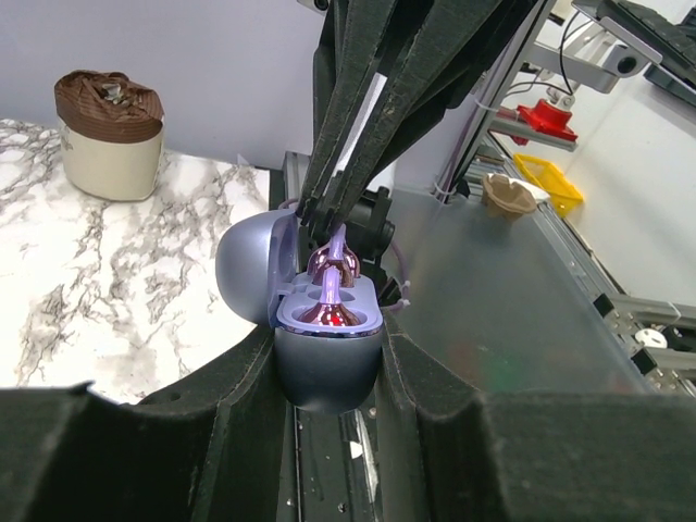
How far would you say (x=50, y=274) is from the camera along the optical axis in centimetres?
43.2

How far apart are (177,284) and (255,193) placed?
221 mm

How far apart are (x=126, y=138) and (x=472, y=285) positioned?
500mm

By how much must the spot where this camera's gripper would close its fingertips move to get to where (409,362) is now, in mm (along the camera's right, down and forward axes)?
(19, 3, -54)

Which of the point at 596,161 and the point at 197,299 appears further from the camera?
the point at 596,161

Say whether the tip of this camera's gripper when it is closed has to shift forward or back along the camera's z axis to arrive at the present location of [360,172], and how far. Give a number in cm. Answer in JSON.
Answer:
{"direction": "back", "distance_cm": 2.5}

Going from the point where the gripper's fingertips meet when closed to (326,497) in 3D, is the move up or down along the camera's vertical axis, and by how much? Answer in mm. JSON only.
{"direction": "down", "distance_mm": 178}

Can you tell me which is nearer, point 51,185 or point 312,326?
point 312,326

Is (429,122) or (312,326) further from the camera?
(429,122)

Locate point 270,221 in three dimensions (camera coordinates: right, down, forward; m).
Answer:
(-0.024, -0.013, 0.126)

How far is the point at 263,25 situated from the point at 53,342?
1.606ft

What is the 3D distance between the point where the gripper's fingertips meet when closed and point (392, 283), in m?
0.435

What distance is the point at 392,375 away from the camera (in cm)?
8.9

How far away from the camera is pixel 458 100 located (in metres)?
0.171

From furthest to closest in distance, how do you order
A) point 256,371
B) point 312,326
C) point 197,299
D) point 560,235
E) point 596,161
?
point 596,161
point 560,235
point 197,299
point 312,326
point 256,371

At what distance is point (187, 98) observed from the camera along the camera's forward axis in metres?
0.653

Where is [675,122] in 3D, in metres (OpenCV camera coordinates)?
(1.599, -0.708, 2.072)

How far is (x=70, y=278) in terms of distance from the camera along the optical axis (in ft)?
1.425

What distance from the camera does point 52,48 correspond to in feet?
1.900

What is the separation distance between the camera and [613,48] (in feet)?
2.158

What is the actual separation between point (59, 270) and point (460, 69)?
45.3 cm

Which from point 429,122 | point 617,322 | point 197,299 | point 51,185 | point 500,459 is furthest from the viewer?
point 617,322

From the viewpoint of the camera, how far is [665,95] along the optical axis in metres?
2.158

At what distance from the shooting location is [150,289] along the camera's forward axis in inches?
18.00

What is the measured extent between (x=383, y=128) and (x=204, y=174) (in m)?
0.577

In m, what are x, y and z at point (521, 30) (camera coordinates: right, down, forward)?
(0.248, -0.343, 0.614)

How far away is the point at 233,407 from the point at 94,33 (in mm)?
693
